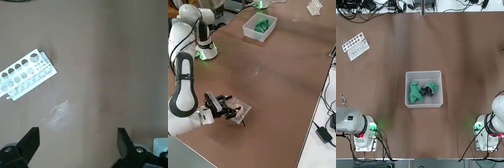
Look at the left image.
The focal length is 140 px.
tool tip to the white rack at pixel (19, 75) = 15.2 in
